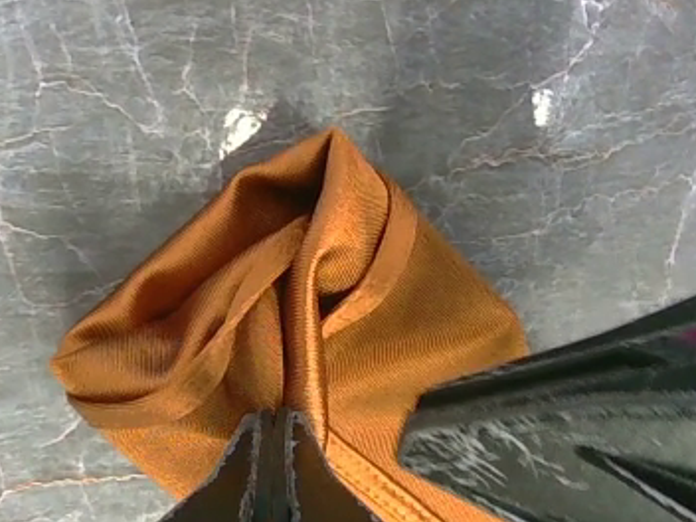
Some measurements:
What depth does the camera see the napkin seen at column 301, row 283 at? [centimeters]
15 centimeters

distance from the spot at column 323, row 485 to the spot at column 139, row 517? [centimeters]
10 centimeters

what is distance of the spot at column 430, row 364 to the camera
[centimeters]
17 centimeters

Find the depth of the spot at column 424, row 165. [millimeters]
185 millimeters

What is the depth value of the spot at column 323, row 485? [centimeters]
10 centimeters

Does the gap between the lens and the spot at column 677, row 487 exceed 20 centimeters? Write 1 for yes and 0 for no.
0

